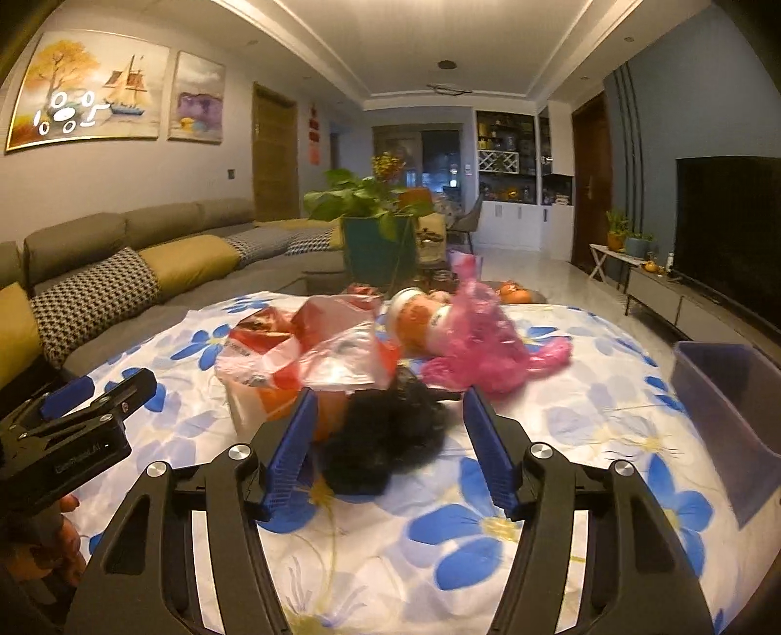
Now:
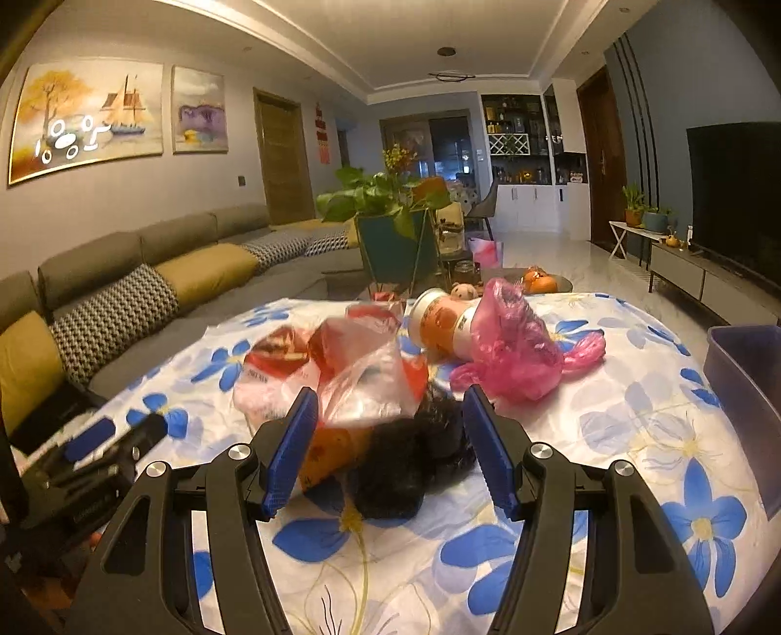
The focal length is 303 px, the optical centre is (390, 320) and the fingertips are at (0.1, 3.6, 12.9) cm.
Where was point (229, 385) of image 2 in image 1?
[208, 364]
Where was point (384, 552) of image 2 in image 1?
[352, 526]
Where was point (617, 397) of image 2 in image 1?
[581, 395]
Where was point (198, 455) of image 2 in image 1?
[175, 428]
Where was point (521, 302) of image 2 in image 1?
[492, 301]
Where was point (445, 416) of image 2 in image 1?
[416, 399]
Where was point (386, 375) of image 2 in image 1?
[361, 349]
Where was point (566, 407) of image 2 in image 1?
[531, 400]
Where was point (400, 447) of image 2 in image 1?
[371, 426]
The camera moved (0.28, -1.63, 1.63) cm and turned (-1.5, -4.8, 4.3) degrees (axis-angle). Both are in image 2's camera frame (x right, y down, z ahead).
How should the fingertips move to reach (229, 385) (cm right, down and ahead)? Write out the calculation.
Same point in image 1: (208, 364)
Lens distortion: significant, but it mostly cancels in the depth
With the camera's turn undone = (208, 364) rotated by (1.5, 4.8, -4.3) degrees = (245, 366)
Shift in y = 366 - 385 = -19 px
Pixels from centre = 366 - 320 = 46 px
Depth = (focal length · move down - pixels from centre · move ahead) / shift = (303 · (-1.63) - 46 · 1.63) / (-19) = (-493.89 - 74.98) / (-19) = -568.87 / (-19) = 29.9 cm
Right of the camera ≈ -18.0 cm
Down from the camera ≈ 7.3 cm
Offset = (right, down, depth) - fingertips = (-18.0, 7.3, 29.9) - (0.1, 3.6, 12.9) = (-18.1, 3.7, 17.0) cm
Is that point where the fingertips would close? no
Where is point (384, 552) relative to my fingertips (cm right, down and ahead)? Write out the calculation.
Same point in image 1: (352, 526)
Lens distortion: too large to triangulate
Estimated depth ≈ 14.5 cm
Right of the camera ≈ -0.4 cm
Down from the camera ≈ 14.2 cm
Offset = (right, down, depth) - fingertips = (-0.4, 14.2, 14.5) - (0.1, 3.6, 12.9) = (-0.5, 10.6, 1.6) cm
Is that point where the fingertips would close? no
